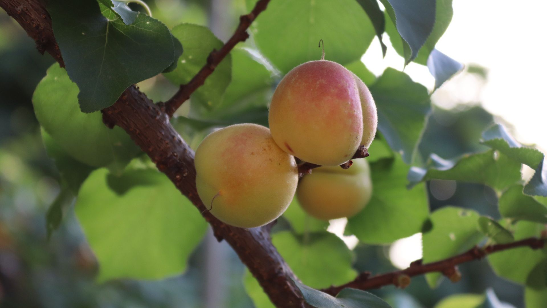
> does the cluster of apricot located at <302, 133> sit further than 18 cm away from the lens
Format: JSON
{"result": true}
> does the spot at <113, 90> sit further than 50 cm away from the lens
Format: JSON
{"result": false}
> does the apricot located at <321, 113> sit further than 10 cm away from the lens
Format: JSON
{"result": true}
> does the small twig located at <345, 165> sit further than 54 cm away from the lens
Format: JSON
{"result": false}
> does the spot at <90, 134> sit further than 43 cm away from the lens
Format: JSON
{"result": false}
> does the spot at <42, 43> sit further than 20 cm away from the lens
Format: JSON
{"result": true}
